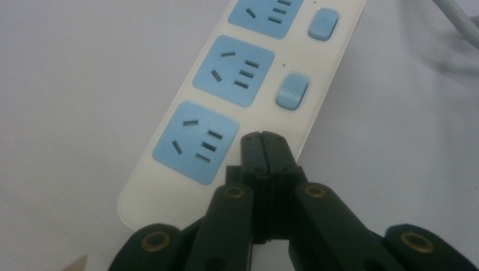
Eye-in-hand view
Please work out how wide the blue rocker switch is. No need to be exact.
1 cm.
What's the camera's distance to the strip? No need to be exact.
12 cm.
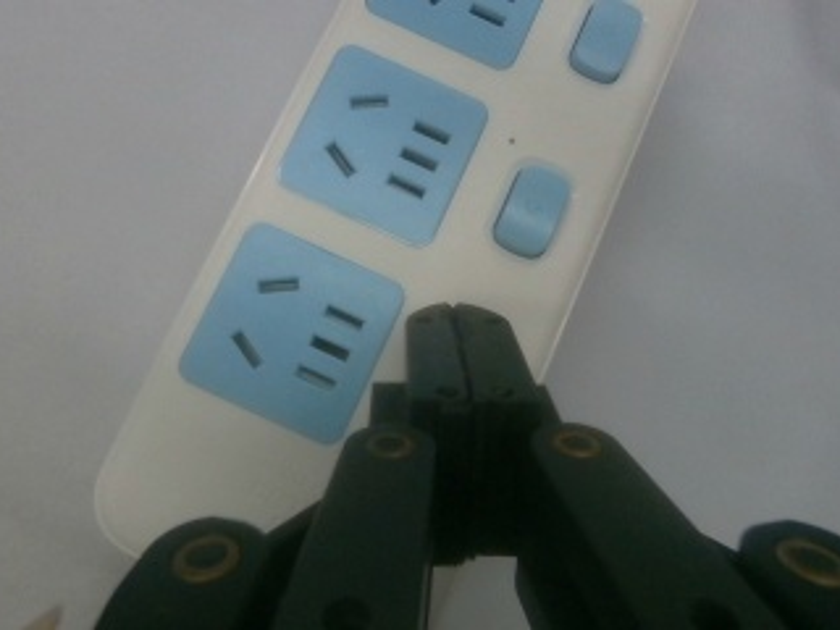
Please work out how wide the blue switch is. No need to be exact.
1 cm.
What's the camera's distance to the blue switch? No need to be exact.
11 cm.
